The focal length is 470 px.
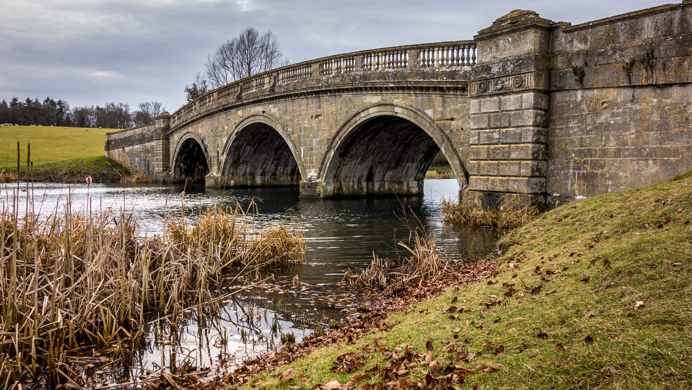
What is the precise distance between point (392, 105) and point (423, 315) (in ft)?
34.9

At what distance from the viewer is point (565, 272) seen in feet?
13.5

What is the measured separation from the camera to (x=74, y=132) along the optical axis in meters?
56.1

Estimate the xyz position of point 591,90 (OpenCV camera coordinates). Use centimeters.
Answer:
(457, -195, 886)

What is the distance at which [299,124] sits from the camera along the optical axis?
18.1 metres

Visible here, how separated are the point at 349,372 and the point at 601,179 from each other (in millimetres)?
7678

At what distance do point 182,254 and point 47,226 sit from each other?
6.04 ft

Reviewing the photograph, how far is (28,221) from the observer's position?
5.04 m

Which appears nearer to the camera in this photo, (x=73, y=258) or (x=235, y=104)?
(x=73, y=258)

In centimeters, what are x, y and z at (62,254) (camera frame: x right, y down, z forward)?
(-244, 51, 409)

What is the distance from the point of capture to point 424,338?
10.8ft

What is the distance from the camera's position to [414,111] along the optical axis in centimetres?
1332

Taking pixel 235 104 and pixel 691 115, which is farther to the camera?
pixel 235 104

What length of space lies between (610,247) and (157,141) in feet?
99.7

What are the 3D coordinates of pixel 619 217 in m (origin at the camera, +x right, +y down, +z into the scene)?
(3.10, 0.26, 5.37)

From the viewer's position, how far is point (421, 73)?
12773 mm

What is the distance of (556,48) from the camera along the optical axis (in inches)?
365

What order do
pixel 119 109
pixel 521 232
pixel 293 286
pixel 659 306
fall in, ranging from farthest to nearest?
1. pixel 119 109
2. pixel 521 232
3. pixel 293 286
4. pixel 659 306

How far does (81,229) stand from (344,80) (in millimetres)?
11372

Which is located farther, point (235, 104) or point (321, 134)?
point (235, 104)

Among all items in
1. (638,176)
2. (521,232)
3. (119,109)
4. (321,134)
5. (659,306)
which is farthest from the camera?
(119,109)

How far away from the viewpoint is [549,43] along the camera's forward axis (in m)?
9.39

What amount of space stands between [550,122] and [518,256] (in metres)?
4.81
